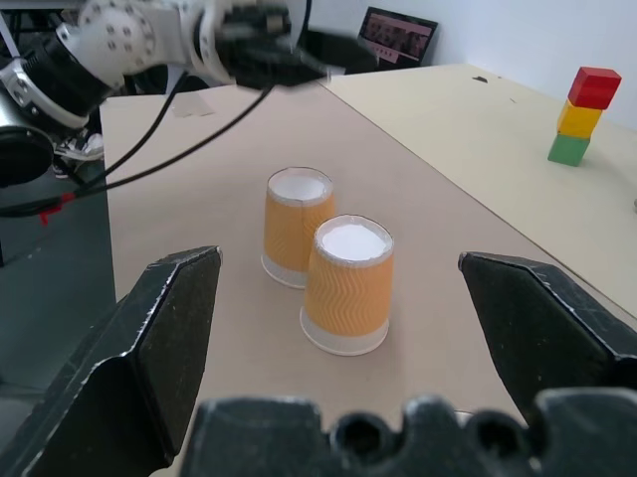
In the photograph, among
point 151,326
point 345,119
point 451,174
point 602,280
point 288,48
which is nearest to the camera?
point 151,326

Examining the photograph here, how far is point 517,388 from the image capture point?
7.8 centimetres

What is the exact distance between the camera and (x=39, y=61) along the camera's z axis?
0.965ft

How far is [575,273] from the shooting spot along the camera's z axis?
1.195 ft

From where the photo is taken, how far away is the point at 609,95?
0.470 metres

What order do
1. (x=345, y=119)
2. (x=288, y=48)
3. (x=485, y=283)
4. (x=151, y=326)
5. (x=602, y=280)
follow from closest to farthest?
(x=151, y=326) < (x=485, y=283) < (x=288, y=48) < (x=602, y=280) < (x=345, y=119)

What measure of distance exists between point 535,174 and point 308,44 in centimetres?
35.5

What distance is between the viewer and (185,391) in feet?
0.237

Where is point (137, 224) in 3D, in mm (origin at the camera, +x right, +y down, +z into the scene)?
(-178, -13, 392)

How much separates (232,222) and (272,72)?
166 millimetres

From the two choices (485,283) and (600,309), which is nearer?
(600,309)

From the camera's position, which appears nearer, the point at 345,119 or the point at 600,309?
the point at 600,309

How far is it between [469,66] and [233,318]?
2.744 feet

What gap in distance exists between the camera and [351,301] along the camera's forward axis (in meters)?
0.267

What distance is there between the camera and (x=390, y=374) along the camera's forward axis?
0.276m

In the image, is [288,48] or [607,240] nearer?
[288,48]

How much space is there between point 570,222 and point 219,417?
0.478 m

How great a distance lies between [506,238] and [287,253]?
0.232m

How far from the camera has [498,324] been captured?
0.282 ft

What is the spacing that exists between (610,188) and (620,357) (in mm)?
540

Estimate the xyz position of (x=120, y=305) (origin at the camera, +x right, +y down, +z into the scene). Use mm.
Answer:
(-33, 12, 66)

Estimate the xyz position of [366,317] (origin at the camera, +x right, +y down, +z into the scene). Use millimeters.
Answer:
(36, 56, 275)

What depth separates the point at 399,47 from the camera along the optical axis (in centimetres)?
102.3
